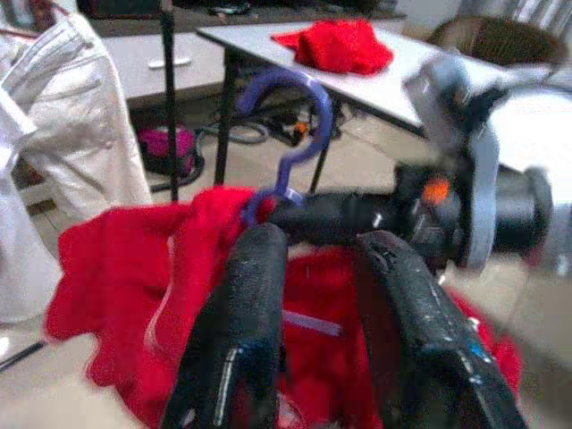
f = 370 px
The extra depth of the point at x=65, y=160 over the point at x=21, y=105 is 114 mm.
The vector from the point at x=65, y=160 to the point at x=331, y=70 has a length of 574 mm.
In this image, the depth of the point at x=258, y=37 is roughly 865 mm.
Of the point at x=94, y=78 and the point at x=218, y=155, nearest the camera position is the point at x=94, y=78.
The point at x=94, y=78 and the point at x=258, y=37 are 398 mm apart.
